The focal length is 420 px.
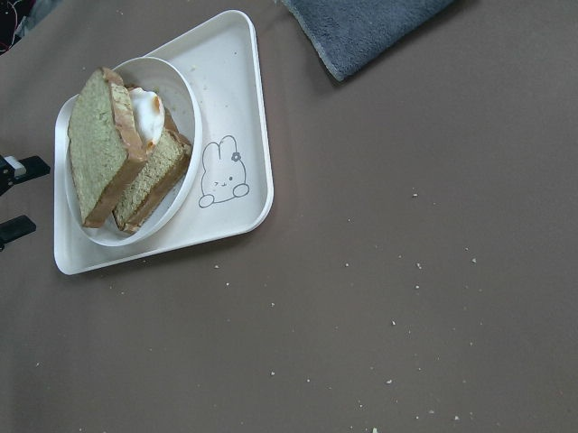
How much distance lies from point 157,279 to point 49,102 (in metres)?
0.332

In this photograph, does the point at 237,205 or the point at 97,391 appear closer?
the point at 237,205

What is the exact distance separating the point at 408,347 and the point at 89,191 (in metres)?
0.328

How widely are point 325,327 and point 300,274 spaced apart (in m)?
0.046

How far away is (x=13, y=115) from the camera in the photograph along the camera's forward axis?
619 mm

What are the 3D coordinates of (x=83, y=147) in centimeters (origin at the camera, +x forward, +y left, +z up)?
(42.9, 21.2, 7.0)

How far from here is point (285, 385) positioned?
0.333 m

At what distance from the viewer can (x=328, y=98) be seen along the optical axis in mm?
351

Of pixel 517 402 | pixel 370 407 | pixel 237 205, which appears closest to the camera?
pixel 517 402

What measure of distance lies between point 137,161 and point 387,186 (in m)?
0.226

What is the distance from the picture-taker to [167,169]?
40.5 cm

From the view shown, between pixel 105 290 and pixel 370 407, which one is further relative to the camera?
pixel 105 290

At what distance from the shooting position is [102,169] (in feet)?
1.307

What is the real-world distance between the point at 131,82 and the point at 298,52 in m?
0.208

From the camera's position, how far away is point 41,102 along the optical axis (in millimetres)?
584

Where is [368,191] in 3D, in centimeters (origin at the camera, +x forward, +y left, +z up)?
(32.1, -6.0, 1.8)

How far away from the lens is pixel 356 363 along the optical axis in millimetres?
307

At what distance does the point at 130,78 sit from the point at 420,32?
0.314 meters

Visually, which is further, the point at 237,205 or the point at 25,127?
the point at 25,127

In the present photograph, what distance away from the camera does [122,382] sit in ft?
1.396

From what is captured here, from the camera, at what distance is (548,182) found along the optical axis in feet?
0.858

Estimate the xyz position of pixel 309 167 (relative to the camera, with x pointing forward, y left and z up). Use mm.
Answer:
(351, -16, 40)

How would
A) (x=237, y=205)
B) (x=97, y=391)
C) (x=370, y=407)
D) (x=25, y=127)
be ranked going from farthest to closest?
1. (x=25, y=127)
2. (x=97, y=391)
3. (x=237, y=205)
4. (x=370, y=407)
